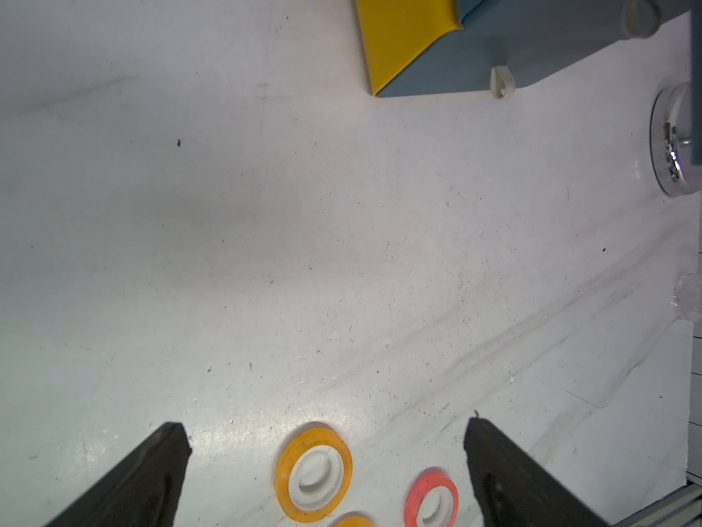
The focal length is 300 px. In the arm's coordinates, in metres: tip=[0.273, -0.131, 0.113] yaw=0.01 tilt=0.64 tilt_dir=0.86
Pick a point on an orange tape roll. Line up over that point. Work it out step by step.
Orange tape roll: pixel (312, 478)
Spot straight below the gripper: (244, 351)
Offset right in the image ≈ 0.047 m
Offset up in the image ≈ -0.089 m
Image right, in the arm's axes = (cos(yaw), sin(yaw)) = (cos(0.01), sin(0.01)) = (1.000, 0.010)
Image up, in the arm's axes = (-sin(yaw), cos(yaw)) = (-0.010, 1.000)
Move = offset right × image right + offset up × image up = 0.047 × (1.000, 0.010) + (-0.089) × (-0.010, 1.000) = (0.048, -0.089) m
New position = tip + move = (0.273, -0.131) + (0.048, -0.089) = (0.321, -0.220) m
Length of the move = √(0.048² + (-0.089)²) = 0.101 m
Lined up before moving (within 0.02 m)? 0.101 ≥ 0.02, so no
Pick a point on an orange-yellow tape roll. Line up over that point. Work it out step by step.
Orange-yellow tape roll: pixel (312, 437)
Spot straight below the gripper: (244, 351)
Offset right in the image ≈ 0.046 m
Offset up in the image ≈ -0.060 m
Image right, in the arm's axes = (cos(yaw), sin(yaw)) = (cos(0.01), sin(0.01)) = (1.000, 0.010)
Image up, in the arm's axes = (-sin(yaw), cos(yaw)) = (-0.010, 1.000)
Move = offset right × image right + offset up × image up = 0.046 × (1.000, 0.010) + (-0.060) × (-0.010, 1.000) = (0.047, -0.060) m
New position = tip + move = (0.273, -0.131) + (0.047, -0.060) = (0.320, -0.191) m
Length of the move = √(0.047² + (-0.060)²) = 0.076 m
Lined up before moving (within 0.02 m)? 0.076 ≥ 0.02, so no
